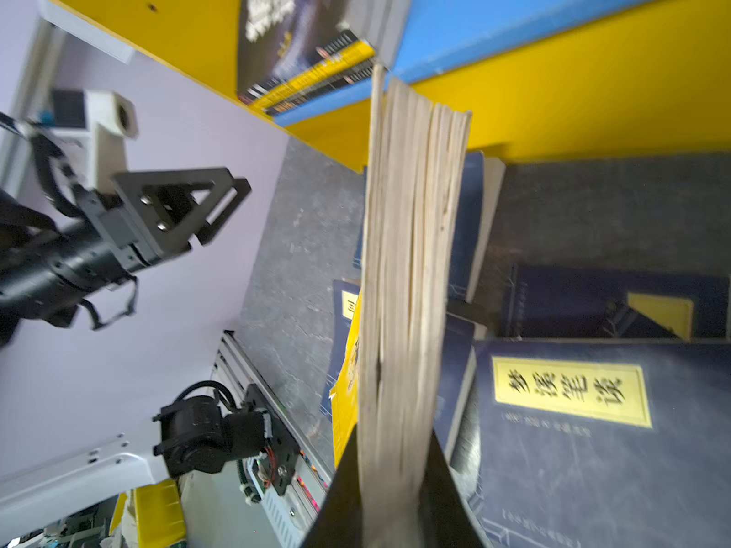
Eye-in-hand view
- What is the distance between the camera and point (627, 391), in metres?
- The camera is 0.164 metres from point (627, 391).
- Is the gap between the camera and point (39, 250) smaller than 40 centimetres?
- yep
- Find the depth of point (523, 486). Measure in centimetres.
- Roughly 20.0 centimetres from the viewpoint.
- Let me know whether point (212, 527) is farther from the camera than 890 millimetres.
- nope
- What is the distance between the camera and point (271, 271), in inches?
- 24.1 inches from the camera.
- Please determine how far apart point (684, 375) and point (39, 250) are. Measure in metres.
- Somewhere around 0.426 metres.
